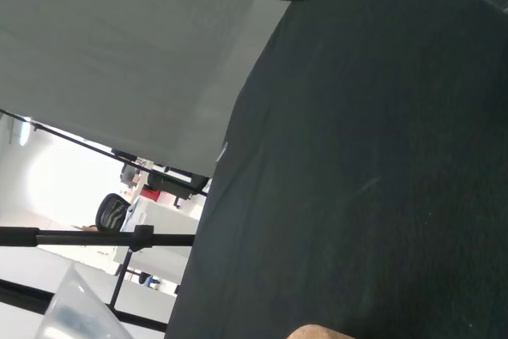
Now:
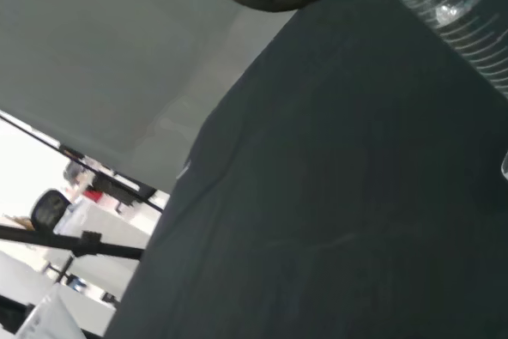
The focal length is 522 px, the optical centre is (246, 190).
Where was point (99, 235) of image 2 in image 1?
[152, 227]
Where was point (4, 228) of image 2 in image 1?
[63, 233]
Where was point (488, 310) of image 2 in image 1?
[504, 226]
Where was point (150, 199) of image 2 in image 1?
[204, 189]
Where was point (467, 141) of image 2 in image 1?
[473, 60]
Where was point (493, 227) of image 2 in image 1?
[504, 142]
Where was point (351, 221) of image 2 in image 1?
[372, 167]
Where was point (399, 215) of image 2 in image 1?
[415, 151]
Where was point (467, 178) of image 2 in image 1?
[476, 99]
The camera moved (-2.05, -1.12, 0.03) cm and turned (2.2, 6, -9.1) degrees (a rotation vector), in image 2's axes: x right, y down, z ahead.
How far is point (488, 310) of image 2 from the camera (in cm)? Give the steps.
Match in image 1: (504, 226)
Lens distortion: small
Without the rotation = (504, 226) rotated by (-2.2, -6, 9.1) degrees = (430, 279)
Shift in x = 430 − 488 = -58 px
Pixels from centre = 430 − 246 = 184 px
Depth = (focal length × move right − pixels from centre × move ahead) ÷ shift = (522 × (-2.05) − 184 × 0.03) ÷ (-58) = (-1070.1 − 5.52) ÷ (-58) = -1075.62 ÷ (-58) = 18.5 cm
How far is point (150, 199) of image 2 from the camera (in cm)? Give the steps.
Match in image 1: (204, 189)
Lens distortion: small
Without the rotation = (204, 189) rotated by (-2.2, -6, 9.1) degrees = (148, 198)
Shift in x = 148 − 150 = -2 px, too small to triangulate
Estimated depth ≈ 372.8 cm
